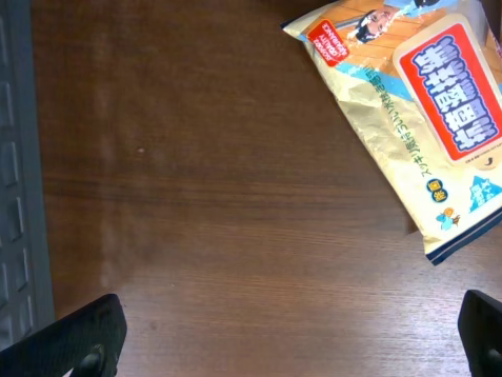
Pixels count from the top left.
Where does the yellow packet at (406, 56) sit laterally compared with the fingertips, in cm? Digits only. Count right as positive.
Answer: 7.7
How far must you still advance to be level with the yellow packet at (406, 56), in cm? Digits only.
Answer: 17.8
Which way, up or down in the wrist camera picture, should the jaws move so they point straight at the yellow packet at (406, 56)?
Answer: up
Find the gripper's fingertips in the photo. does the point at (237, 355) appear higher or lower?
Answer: lower
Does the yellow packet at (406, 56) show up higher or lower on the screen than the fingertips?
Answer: higher
